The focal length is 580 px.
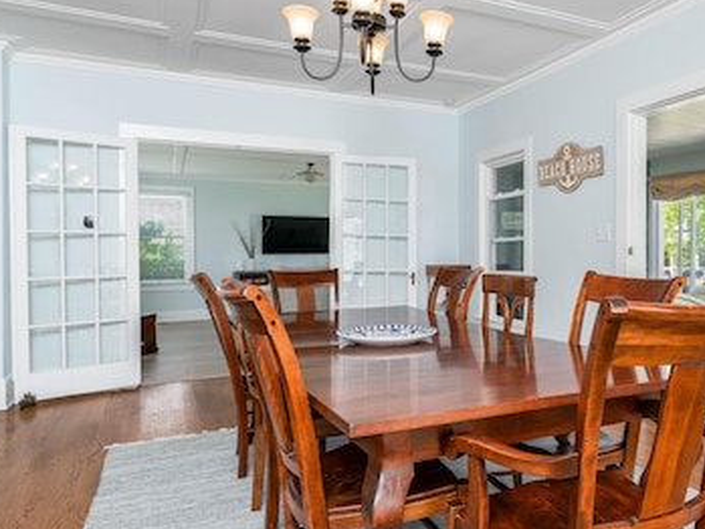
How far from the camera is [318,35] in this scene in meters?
3.97

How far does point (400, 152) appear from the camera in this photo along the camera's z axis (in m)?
5.51

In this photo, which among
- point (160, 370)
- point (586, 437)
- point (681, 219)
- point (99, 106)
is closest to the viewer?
point (586, 437)

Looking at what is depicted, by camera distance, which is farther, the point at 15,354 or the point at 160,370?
the point at 160,370

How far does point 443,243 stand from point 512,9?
261cm

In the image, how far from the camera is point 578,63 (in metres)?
3.96

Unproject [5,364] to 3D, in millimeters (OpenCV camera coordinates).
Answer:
(-2336, 706, 4465)

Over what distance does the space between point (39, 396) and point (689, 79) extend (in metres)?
4.83

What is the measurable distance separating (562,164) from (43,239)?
151 inches

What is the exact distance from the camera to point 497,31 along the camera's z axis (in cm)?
372

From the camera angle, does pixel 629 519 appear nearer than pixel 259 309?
Yes

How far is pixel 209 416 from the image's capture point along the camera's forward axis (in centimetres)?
394

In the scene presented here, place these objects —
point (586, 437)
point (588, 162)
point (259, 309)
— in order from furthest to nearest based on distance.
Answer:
point (588, 162) > point (259, 309) > point (586, 437)

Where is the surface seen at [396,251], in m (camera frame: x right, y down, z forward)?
(0.46, -0.12, 5.50)

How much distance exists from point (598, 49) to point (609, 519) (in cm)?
349

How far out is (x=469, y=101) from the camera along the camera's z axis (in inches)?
212

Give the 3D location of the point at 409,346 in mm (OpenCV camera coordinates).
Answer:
(218, 300, 2084)

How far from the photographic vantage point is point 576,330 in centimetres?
214

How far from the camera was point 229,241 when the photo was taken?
33.0ft

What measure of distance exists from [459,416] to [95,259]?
13.9 feet

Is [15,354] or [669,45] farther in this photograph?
[15,354]

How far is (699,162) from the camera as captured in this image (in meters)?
6.79

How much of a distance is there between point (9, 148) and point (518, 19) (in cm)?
359
